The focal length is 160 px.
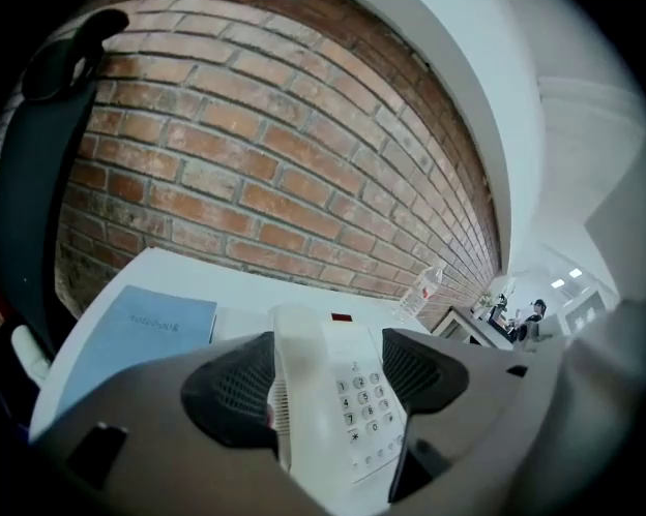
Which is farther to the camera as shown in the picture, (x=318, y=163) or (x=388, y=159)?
(x=388, y=159)

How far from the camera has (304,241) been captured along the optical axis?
0.37 metres

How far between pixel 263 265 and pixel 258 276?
0.098 ft

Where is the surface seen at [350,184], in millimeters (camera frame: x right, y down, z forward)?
(63, -170, 338)

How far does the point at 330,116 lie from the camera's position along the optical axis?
0.25m

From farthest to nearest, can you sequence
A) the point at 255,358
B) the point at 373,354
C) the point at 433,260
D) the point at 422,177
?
the point at 433,260 > the point at 422,177 > the point at 373,354 > the point at 255,358

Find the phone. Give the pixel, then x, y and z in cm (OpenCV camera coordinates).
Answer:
[351, 400], at (3.3, 16.9, 14.5)

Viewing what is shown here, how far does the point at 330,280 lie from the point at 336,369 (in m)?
0.30

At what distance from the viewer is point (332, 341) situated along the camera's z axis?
7.50 inches

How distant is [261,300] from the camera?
299 millimetres

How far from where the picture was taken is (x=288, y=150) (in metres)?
0.26

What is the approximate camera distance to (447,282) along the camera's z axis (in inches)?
31.33

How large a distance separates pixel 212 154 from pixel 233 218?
0.13m

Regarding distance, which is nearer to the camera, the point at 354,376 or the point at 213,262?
the point at 354,376

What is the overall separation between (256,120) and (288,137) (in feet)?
0.22

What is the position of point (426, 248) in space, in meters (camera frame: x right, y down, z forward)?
(0.407, -0.036, 0.549)

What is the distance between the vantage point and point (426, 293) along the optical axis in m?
0.40

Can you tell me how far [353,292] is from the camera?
0.52 meters
